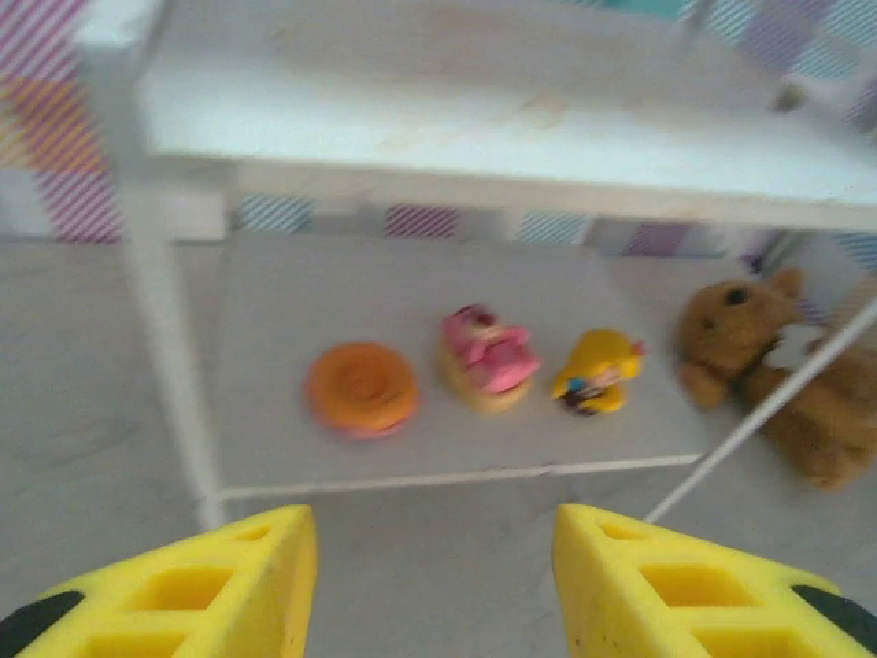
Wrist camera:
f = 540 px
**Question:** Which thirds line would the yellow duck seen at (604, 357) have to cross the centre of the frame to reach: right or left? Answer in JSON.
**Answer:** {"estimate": "left"}

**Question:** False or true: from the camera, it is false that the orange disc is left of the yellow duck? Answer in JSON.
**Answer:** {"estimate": "false"}

